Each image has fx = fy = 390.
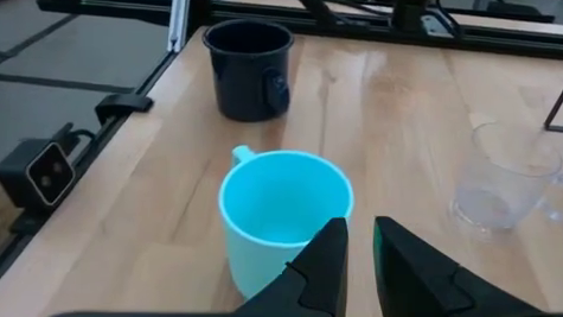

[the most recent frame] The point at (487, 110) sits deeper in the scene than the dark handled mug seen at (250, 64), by 0.084 m.
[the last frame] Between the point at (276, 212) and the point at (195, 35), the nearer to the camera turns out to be the point at (276, 212).
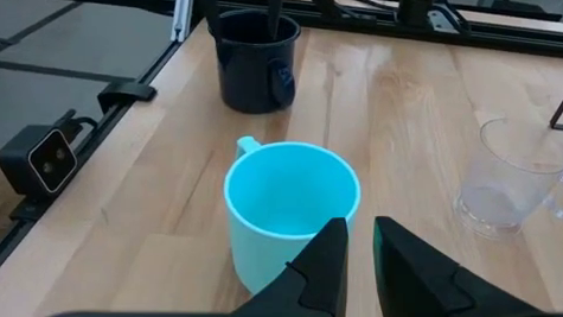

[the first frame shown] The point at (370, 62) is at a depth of 0.592 m.
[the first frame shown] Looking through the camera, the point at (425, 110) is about 0.487 m away.
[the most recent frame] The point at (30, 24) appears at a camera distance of 2.539 m.
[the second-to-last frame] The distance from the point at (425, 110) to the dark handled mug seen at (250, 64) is 0.236 m.
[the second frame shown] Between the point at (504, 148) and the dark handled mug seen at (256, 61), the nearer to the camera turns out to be the point at (504, 148).
